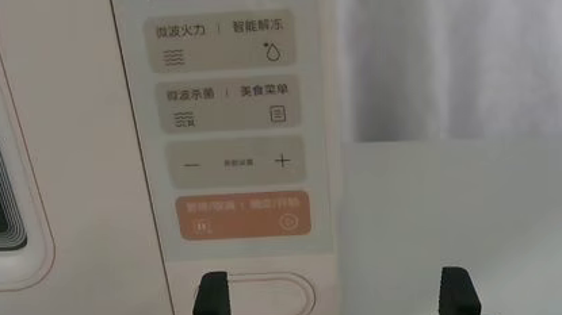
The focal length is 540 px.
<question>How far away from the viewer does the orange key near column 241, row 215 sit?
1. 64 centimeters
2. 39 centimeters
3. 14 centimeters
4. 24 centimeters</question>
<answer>4</answer>
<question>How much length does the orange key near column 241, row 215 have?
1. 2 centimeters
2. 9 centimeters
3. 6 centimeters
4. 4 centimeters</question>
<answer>3</answer>
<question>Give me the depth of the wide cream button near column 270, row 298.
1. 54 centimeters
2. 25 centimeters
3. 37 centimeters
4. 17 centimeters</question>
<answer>2</answer>
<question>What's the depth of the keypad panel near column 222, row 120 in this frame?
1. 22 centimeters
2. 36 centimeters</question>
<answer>1</answer>
